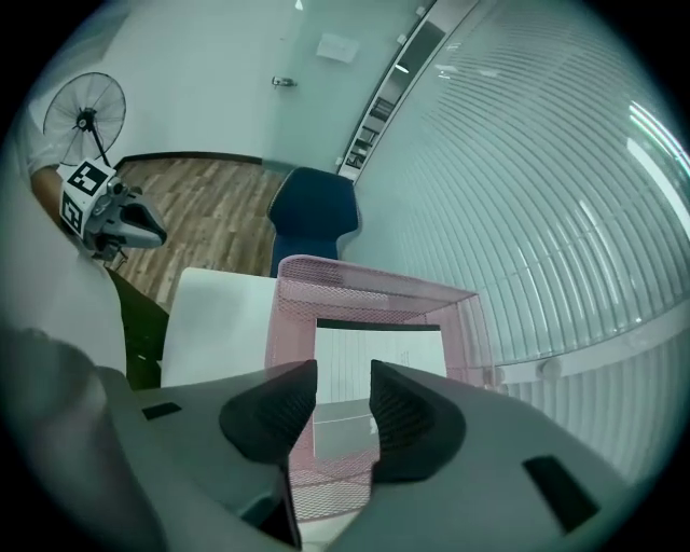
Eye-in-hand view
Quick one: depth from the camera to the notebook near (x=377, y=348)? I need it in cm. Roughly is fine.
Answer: 19 cm
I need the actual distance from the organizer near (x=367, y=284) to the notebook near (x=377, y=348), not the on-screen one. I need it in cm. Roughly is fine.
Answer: 8 cm
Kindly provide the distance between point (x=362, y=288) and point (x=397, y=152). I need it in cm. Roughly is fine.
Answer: 73 cm
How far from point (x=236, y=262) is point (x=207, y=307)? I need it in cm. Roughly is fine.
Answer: 104 cm
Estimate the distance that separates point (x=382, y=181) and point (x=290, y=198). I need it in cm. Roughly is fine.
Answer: 44 cm
